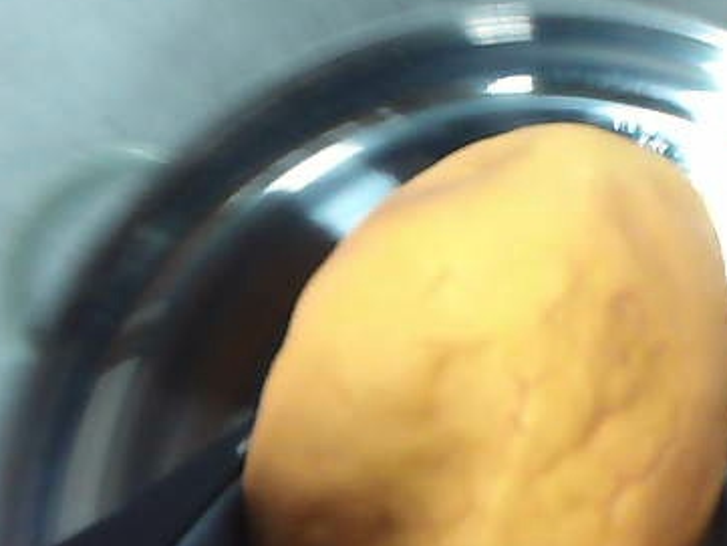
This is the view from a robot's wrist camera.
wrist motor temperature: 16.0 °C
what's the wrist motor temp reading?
16.0 °C
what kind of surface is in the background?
The background is a plain, pale grey surface.
If you stretched a string from the potato at x=496, y=432 straight to pixel x=689, y=113, how long would it be? Give it in cm.
15.4 cm
Is the potato at x=496, y=432 less than 3 cm from the camera?
No
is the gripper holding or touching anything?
Can't tell for sure, but possibly the yellow-orange lump
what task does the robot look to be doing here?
It seems to be picking up a rounded yellow-orange item from a shiny metal container, or placing it there.
